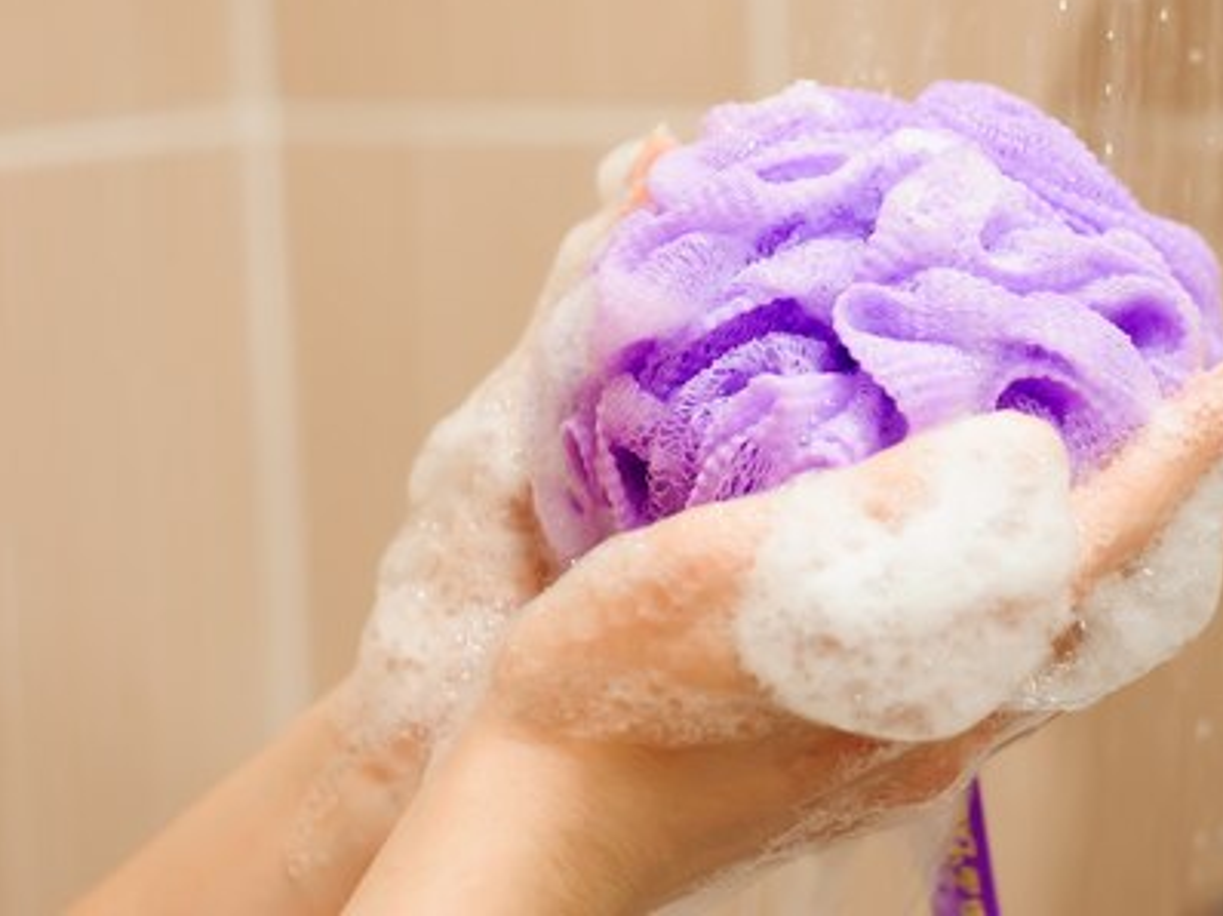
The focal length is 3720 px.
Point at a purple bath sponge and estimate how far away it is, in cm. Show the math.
Position in the image: (868, 299)
Edges: (573, 391), (1181, 225)
Size in the image = √((1181 − 573)² + (391 − 225)²) = 630 px
Real size ≈ 11.0 cm
Depth = focal length × real size / size in the image = 3720 × 11.0 / 630 = 65.0 cm
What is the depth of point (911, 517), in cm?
61.5
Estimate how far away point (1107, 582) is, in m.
0.640
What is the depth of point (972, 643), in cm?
62.0
